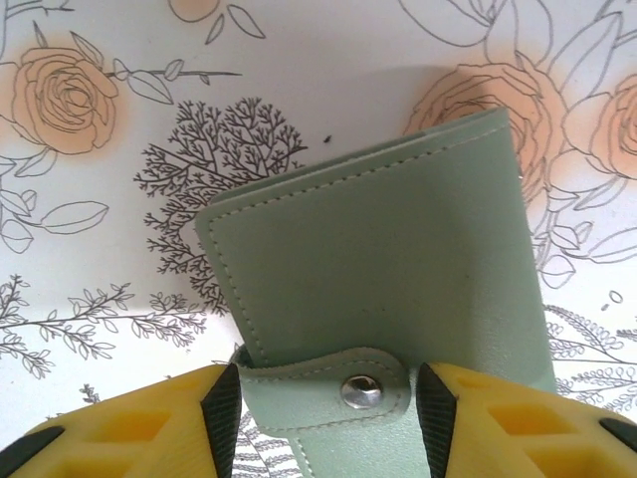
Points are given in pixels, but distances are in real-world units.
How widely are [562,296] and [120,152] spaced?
127mm

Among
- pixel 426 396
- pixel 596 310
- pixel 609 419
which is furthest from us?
pixel 596 310

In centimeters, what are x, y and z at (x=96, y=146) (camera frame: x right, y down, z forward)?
(-5.9, -2.4, 10.1)

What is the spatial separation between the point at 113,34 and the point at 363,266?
8.2 cm

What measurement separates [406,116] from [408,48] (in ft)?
0.051

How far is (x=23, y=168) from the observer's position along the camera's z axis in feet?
0.340

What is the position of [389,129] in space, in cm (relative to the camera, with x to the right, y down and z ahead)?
(1.7, -2.7, 9.7)

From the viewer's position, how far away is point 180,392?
7.6cm

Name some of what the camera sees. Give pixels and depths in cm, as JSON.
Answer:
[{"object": "metal snap", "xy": [361, 389], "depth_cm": 9.2}]

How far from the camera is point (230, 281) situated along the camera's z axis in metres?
0.090

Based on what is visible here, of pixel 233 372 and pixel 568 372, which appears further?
pixel 568 372

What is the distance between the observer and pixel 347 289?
0.088 m

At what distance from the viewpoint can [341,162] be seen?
83 mm

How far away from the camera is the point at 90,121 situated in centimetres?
9.9

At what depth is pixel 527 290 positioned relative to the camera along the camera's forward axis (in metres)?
0.089

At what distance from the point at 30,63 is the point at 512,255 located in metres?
0.125

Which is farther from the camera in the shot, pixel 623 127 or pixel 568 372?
pixel 568 372

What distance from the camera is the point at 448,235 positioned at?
8.4 centimetres
